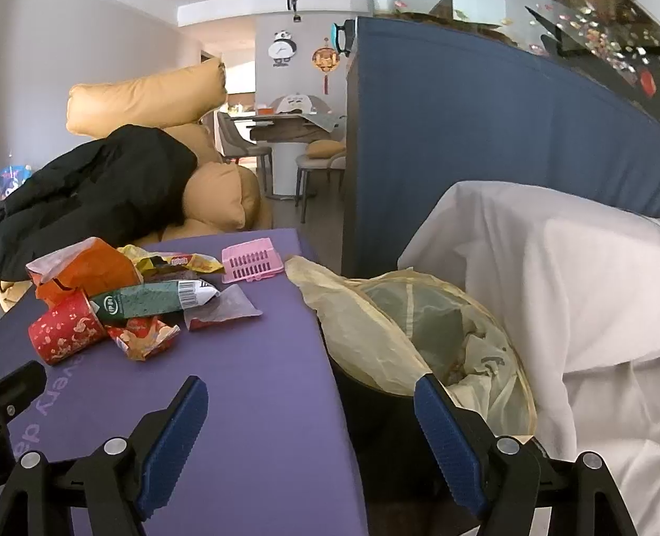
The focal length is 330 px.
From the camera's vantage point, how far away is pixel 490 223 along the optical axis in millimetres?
376

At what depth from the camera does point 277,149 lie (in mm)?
2841

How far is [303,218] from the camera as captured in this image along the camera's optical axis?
7.850 ft

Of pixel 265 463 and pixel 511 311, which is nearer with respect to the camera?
pixel 265 463

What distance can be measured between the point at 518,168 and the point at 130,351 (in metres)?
0.628

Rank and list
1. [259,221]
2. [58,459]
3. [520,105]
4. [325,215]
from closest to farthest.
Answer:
[58,459] → [520,105] → [259,221] → [325,215]

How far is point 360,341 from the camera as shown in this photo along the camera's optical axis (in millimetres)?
287

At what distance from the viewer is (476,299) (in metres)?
0.395

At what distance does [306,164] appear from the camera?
2200mm

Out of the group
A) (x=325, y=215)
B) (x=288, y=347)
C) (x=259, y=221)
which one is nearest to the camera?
(x=288, y=347)

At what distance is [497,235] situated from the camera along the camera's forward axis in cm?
35.8

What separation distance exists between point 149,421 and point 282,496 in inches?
5.37

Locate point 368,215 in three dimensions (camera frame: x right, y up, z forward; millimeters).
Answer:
(65, 90, 547)

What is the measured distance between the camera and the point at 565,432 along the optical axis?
0.221 m

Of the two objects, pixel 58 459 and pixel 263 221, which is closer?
pixel 58 459

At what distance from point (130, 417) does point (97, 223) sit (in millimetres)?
493

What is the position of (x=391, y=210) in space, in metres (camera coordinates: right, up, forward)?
(0.104, 0.097, 0.542)

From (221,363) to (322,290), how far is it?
11.9 cm

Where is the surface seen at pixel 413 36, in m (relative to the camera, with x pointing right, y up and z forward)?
(0.136, 0.371, 0.410)

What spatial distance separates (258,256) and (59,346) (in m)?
0.270

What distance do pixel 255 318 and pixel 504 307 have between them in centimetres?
28.0

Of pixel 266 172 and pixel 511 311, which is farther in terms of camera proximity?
pixel 266 172

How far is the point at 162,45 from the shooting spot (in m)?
2.963
